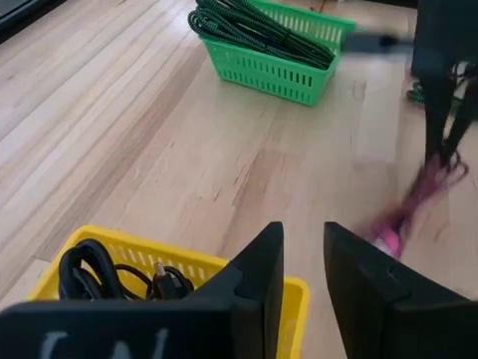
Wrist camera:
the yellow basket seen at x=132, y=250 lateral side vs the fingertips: left
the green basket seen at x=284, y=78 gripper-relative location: left by 0.3 centimetres / up by 4.2 centimetres / forward by 27.0 centimetres
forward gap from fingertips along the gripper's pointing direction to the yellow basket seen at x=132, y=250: 8.0 centimetres
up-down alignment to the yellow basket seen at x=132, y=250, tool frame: down by 5.5 centimetres
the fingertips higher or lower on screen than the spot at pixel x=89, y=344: higher
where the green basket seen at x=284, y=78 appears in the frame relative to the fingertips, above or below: above
